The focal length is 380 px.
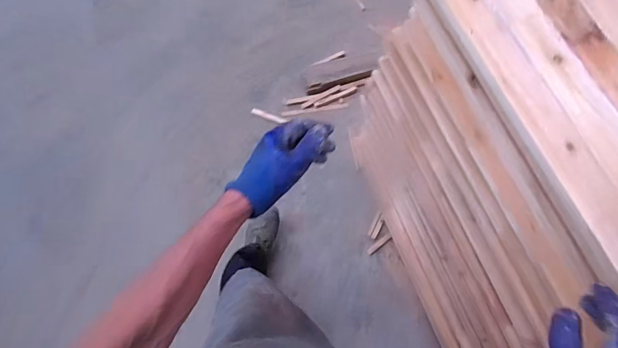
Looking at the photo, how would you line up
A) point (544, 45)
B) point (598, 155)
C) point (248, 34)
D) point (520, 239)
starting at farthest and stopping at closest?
point (248, 34)
point (520, 239)
point (544, 45)
point (598, 155)

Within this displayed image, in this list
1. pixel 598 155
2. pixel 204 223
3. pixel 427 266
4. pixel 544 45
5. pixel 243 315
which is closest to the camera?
pixel 204 223

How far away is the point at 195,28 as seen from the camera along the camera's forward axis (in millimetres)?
1684

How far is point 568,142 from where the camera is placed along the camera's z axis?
0.490 meters

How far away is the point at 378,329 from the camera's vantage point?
1318 mm

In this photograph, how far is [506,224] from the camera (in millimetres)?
651

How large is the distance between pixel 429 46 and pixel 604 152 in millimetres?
328

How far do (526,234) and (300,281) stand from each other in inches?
34.21

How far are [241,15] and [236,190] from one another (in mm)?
1506

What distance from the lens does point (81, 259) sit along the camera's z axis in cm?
151.3

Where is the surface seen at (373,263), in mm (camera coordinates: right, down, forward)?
(228, 315, 1361)

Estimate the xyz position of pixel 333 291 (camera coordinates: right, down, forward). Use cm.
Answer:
(8.4, 40.6, 133.7)

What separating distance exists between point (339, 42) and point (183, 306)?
1.478 meters

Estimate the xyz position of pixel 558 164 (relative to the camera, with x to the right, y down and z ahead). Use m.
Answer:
(0.310, -0.011, 0.479)

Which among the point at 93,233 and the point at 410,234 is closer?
the point at 410,234

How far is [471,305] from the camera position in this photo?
0.856 m

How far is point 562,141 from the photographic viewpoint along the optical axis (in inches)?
19.31

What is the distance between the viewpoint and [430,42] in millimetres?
691

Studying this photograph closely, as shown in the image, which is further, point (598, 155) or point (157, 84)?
point (157, 84)

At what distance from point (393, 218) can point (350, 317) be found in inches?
15.34

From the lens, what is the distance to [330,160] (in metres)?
1.493

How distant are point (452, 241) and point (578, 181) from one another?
405 mm

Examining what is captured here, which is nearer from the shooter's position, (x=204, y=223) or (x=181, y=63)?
(x=204, y=223)
